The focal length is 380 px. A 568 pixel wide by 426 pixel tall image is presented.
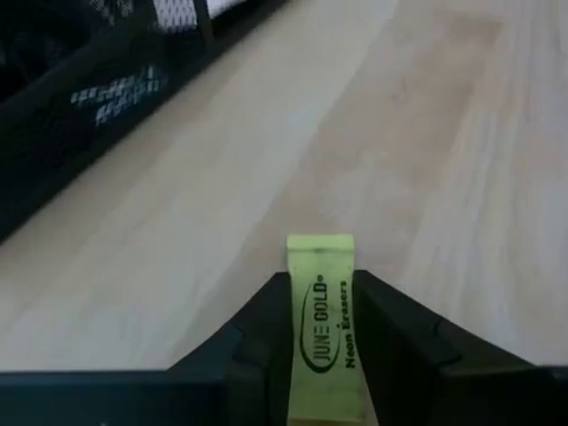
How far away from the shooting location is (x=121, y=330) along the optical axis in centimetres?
10.5

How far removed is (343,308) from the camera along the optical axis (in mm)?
98

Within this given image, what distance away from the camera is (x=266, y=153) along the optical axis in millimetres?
133

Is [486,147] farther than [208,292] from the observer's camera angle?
Yes

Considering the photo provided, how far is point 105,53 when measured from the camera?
5.30 inches

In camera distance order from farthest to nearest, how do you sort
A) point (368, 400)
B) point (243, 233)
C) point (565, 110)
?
point (565, 110) → point (243, 233) → point (368, 400)

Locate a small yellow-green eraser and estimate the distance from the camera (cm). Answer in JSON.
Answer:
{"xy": [317, 326], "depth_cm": 9.6}

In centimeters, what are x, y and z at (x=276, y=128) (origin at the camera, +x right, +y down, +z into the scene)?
(-0.3, -3.0, 13.9)

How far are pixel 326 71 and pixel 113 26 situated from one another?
0.263 feet

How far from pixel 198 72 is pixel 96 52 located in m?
0.039

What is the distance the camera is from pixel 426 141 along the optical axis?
134 mm

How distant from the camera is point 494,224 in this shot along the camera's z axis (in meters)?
0.118

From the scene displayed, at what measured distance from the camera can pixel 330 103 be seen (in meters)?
0.144

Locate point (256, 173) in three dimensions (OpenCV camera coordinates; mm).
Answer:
(-9, -13, 128)

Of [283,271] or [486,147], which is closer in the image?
[283,271]

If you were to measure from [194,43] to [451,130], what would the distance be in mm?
106

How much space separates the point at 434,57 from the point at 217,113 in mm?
91

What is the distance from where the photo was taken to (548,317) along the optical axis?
103 mm
